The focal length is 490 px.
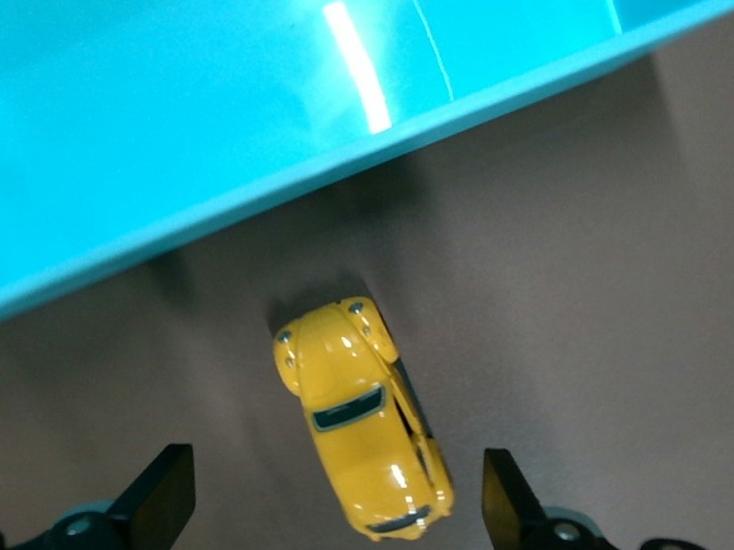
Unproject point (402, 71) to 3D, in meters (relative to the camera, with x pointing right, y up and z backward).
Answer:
(0.015, 0.085, -0.209)

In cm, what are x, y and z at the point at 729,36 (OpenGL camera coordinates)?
(14.8, 9.8, -20.2)

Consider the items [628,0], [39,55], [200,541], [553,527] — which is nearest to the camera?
[553,527]

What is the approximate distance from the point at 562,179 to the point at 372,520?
160 mm

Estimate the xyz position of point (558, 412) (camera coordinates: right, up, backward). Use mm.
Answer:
(88, -63, -222)

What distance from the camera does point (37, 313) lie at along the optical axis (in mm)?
223

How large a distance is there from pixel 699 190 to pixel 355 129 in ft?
0.491

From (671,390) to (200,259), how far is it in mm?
221

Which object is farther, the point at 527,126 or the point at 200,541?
the point at 200,541

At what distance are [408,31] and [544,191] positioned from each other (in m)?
0.088

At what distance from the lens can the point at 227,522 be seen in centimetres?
23.3

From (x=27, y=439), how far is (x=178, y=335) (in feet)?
0.302

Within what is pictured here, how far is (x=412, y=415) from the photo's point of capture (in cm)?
19.0

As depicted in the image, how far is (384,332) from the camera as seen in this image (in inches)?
7.56

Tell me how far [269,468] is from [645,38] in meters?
0.225

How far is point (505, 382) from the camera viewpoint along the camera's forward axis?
221 millimetres

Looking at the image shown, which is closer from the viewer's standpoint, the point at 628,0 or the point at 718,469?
the point at 628,0

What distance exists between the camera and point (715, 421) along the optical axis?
22.1cm

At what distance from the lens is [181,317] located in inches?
8.73

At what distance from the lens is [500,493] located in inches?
5.01

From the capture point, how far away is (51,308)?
0.223 m

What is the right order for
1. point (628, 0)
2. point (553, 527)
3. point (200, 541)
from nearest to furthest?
point (553, 527) → point (628, 0) → point (200, 541)

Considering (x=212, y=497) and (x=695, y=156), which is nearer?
(x=695, y=156)
